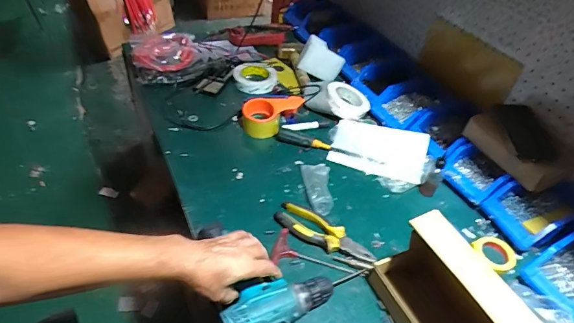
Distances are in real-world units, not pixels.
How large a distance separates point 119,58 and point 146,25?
0.787 feet

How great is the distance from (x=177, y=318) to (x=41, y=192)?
32.14 inches

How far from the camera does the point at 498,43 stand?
842 mm

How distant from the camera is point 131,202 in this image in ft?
5.254

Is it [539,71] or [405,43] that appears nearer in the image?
[539,71]

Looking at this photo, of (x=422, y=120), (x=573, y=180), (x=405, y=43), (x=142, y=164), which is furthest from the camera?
(x=142, y=164)

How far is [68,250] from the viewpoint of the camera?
0.405 meters

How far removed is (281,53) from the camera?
114.3 cm

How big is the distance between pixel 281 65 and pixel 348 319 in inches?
30.50

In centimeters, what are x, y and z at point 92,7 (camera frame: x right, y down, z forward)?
(-91.7, -72.5, 176.7)

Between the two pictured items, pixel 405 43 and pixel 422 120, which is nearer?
pixel 422 120

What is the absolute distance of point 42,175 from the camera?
159.1 cm

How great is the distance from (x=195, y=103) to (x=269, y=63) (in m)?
0.269

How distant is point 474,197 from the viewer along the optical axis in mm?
787

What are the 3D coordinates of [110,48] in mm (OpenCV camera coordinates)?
(-934, -595, 1985)

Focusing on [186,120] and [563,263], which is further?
[186,120]

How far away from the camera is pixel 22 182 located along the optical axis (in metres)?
1.612

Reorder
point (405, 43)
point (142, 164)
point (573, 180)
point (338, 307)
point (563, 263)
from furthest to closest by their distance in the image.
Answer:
point (142, 164)
point (405, 43)
point (573, 180)
point (563, 263)
point (338, 307)

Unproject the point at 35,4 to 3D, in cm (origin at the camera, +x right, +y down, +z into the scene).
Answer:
(-142.7, -89.3, 213.3)

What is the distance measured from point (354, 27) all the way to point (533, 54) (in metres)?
0.517

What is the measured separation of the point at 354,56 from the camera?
44.13 inches

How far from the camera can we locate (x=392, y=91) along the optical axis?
3.168 ft

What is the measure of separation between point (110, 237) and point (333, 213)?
0.425 m
